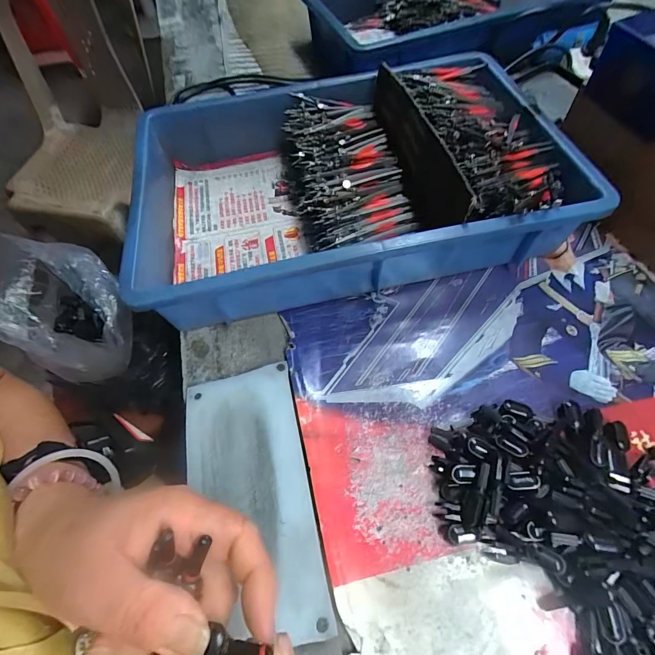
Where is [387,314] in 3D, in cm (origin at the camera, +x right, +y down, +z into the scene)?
(6.0, -1.3, 36.2)

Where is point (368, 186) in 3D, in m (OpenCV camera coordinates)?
(0.043, -0.147, 0.376)

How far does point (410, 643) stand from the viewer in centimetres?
23.4

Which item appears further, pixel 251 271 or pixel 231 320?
pixel 231 320

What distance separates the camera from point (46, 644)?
173 millimetres

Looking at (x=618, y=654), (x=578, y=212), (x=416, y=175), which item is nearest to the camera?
(x=618, y=654)

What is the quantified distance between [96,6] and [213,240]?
0.899 metres

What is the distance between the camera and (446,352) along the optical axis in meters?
0.336

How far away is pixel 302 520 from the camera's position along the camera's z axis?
0.270 m

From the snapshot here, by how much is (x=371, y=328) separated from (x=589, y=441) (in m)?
0.195

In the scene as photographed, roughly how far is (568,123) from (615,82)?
0.183ft

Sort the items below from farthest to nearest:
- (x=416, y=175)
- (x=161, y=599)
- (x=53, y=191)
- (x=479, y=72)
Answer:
(x=53, y=191), (x=479, y=72), (x=416, y=175), (x=161, y=599)

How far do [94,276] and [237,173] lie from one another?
221mm

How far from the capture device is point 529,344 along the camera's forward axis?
1.104 feet

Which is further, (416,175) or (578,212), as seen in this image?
(416,175)

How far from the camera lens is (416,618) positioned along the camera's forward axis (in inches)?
9.46

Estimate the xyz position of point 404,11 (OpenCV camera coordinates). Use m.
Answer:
(0.135, -0.553, 0.631)

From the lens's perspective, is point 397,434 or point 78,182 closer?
point 397,434

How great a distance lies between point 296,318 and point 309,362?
0.051m

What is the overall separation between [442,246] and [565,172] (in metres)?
0.159

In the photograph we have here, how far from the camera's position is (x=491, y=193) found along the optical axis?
319mm

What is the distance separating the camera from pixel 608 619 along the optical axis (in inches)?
8.90

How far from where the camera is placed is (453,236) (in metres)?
0.306
